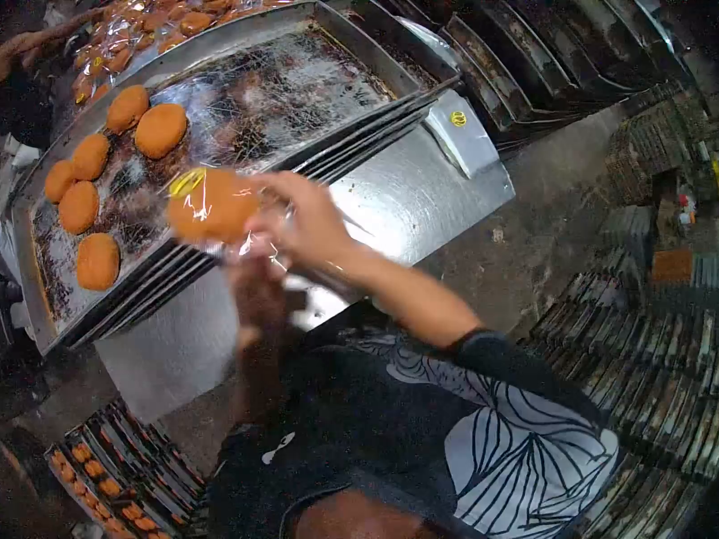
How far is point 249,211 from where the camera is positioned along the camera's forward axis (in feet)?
0.794

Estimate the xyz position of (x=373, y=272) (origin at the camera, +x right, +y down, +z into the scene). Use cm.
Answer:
(1.5, 0.4, 29.9)

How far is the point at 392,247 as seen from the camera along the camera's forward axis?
597 millimetres

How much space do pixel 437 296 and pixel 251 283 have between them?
21.9 cm

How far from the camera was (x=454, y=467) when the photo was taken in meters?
0.153

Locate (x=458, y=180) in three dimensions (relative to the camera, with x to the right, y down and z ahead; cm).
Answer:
(24.3, -21.6, 61.9)

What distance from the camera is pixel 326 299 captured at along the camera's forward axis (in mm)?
558

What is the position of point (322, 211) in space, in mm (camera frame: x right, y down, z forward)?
(-35, -55, 259)

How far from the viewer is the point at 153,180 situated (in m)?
0.339

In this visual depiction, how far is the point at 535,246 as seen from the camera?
153.2 cm

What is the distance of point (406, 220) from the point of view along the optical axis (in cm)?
59.8

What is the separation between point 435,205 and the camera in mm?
606

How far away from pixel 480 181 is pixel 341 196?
1.159 feet

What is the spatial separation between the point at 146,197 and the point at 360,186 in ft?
1.402

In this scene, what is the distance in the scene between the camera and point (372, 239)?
594 millimetres
